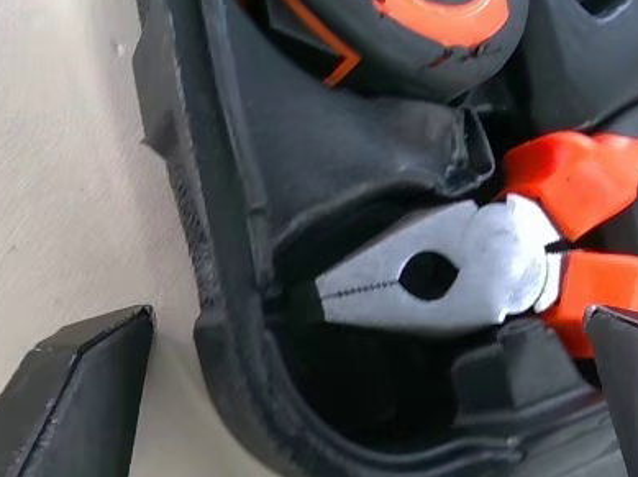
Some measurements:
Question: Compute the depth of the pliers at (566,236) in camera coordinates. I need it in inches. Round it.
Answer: Its depth is about 5 inches.

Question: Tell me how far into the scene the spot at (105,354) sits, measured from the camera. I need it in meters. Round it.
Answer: 0.08 meters from the camera.

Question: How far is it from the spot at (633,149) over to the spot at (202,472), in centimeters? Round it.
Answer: I get 10 centimeters.

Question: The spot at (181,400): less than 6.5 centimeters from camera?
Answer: Nope

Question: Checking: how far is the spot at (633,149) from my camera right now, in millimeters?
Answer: I'd estimate 122 millimeters.

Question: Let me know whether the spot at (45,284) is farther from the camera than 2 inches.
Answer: Yep

